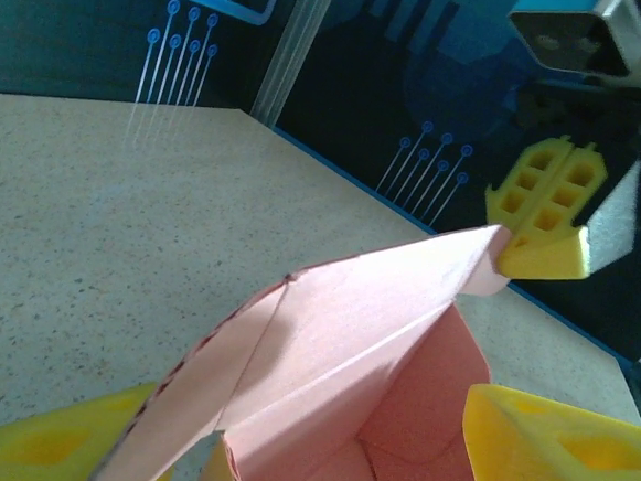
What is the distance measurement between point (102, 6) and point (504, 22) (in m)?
0.529

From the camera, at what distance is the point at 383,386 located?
19.9 centimetres

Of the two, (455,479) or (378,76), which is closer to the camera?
(455,479)

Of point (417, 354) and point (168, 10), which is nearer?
point (417, 354)

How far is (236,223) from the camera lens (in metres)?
0.414

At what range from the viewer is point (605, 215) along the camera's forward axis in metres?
0.181

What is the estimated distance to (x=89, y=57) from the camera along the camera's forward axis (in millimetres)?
470

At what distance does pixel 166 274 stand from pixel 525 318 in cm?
47.0

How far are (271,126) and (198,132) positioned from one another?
25.6cm

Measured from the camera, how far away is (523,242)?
0.193 metres

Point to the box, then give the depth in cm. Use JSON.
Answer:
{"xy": [382, 350], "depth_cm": 15.7}

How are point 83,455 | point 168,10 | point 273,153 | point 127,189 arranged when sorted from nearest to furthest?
point 83,455
point 127,189
point 168,10
point 273,153

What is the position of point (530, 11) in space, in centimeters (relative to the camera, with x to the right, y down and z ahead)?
(8.2, -9.0, 17.0)

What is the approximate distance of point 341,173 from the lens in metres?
0.763

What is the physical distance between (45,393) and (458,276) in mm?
195

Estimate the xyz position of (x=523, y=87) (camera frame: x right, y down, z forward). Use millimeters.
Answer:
(108, -81, 229)

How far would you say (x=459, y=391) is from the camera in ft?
0.655

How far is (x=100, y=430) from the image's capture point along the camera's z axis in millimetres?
69
